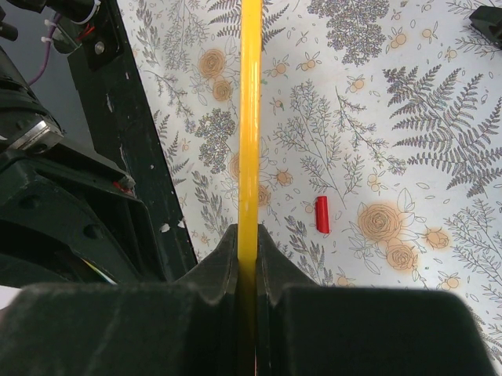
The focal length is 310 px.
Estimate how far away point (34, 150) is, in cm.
13.1
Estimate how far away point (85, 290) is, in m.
0.034
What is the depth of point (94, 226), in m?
0.149
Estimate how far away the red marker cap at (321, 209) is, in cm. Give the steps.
Physical size ≈ 4.1 cm
Edge pixels: (321, 196), (323, 232)
Size in the image = sqrt((323 - 321)^2 + (232 - 196)^2) = 36 px
Distance from the camera = focal length * physical size / size in the image = 310 * 4.1 / 36 = 35.3 cm
